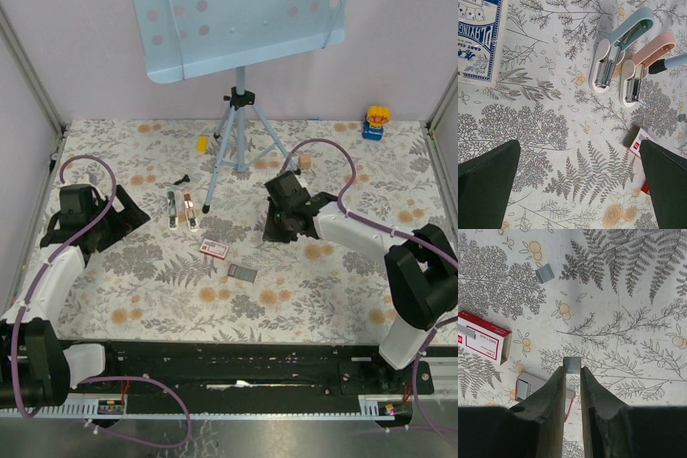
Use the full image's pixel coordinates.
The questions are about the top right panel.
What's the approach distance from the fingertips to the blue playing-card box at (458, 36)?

8.3 cm.

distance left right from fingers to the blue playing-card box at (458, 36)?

10.6 cm left.

